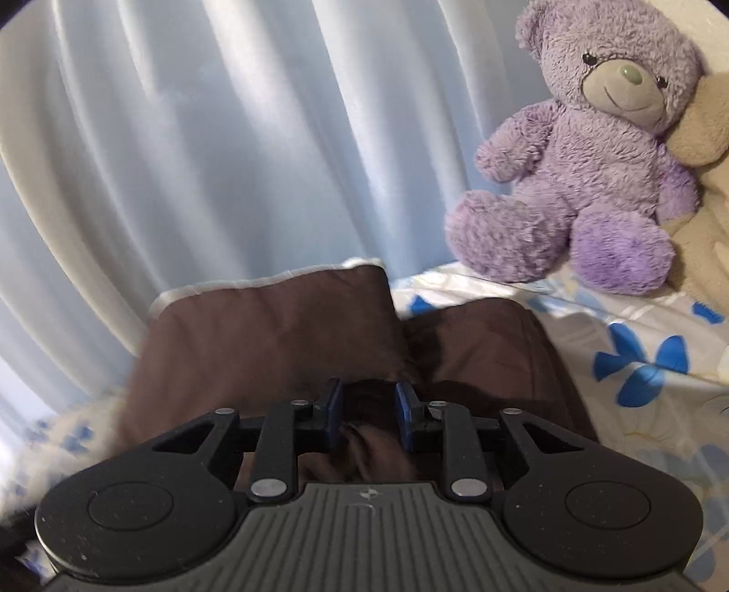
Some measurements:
I need to know which of the pale blue curtain @ (205,136) and the bed sheet @ (638,364) is farther from the camera.
[A] the pale blue curtain [B] the bed sheet
A
Is the spot at (153,192) or the purple teddy bear @ (587,155) the nearer one?
[A] the spot at (153,192) [B] the purple teddy bear @ (587,155)
B
Seen from the camera, which is farther off, the spot at (358,238) or the spot at (311,555)?
[A] the spot at (358,238) [B] the spot at (311,555)
A
